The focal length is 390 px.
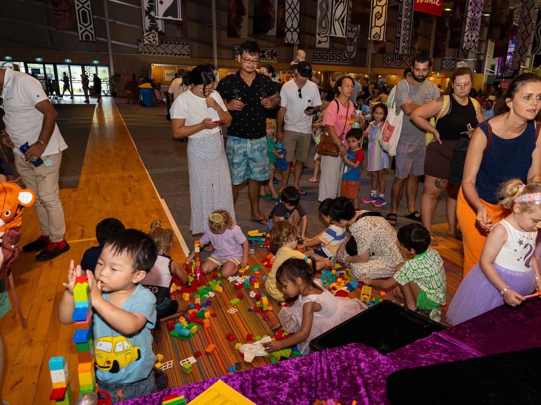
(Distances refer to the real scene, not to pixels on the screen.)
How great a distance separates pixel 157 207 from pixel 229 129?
1.70 metres

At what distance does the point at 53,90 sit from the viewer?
2494cm

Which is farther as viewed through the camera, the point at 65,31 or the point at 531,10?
the point at 65,31

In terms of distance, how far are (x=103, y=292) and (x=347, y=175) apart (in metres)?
4.29

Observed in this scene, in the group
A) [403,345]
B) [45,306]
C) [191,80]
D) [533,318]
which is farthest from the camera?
[191,80]

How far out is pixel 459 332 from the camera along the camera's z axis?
2.05m

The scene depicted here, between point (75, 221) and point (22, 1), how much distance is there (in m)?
25.5

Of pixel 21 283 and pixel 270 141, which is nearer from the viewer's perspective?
pixel 21 283

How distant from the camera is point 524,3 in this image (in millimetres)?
14227

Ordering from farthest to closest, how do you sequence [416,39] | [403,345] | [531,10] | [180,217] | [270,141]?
[416,39]
[531,10]
[270,141]
[180,217]
[403,345]

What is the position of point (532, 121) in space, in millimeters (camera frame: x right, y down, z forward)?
(1937, -604, 2869)

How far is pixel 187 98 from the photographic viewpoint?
3.90m

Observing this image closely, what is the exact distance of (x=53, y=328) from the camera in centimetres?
296

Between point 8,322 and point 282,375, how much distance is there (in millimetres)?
2505

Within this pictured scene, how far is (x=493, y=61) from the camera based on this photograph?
3238 cm

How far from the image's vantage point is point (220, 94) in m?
4.68

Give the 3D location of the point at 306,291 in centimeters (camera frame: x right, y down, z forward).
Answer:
(25, 63, 272)

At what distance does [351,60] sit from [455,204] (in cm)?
2883

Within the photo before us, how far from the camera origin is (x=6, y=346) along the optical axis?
274 centimetres

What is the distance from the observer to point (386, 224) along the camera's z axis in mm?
3686

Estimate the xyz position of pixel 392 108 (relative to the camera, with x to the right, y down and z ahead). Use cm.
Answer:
(159, -123, 505)

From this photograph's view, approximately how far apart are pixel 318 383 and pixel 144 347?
867mm

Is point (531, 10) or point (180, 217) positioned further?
point (531, 10)
